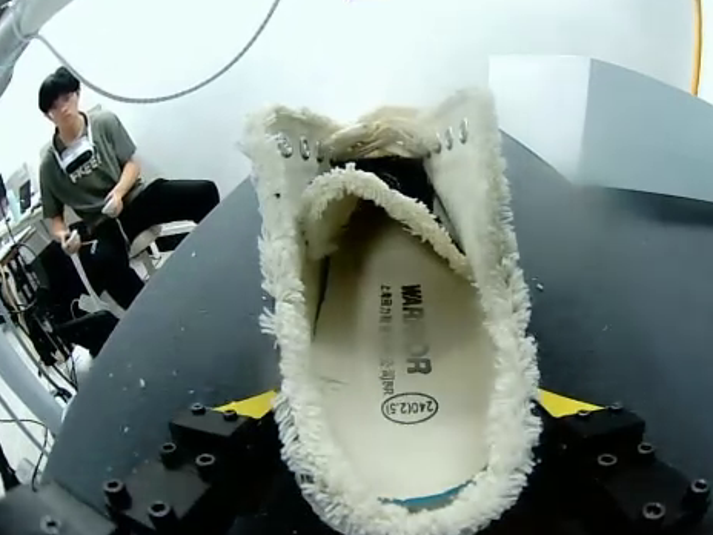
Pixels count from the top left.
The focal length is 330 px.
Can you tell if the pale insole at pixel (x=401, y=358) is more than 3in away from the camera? Yes
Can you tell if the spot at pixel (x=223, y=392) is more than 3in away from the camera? Yes
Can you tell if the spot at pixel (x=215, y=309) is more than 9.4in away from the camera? No
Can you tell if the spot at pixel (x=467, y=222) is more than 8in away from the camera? No
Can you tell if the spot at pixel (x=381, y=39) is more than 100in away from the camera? No
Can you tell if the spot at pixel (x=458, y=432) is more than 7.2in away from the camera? No
